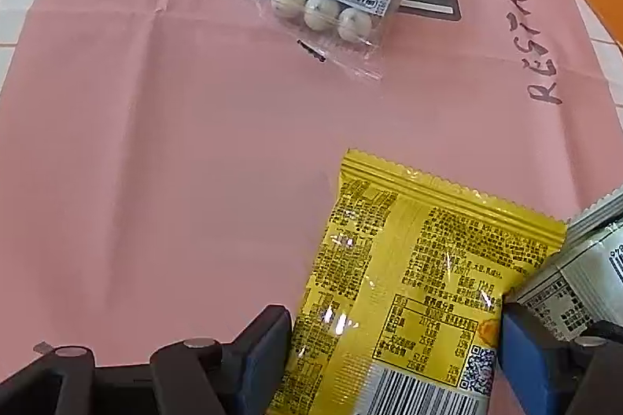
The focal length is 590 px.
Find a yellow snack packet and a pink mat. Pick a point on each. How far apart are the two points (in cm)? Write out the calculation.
Yellow snack packet: pixel (420, 282), depth ≈ 14.8 cm
Pink mat: pixel (209, 118), depth ≈ 22.1 cm
Gap across the image ≈ 9.4 cm
Depth gap = 22.1 − 14.8 = 7.3 cm
Straight-line distance = √(gap across the image² + depth gap²) = √(9.4² + 7.3²) = 11.9 cm
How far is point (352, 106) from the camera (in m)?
0.243
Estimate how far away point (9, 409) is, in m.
0.068
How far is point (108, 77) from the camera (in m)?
0.216
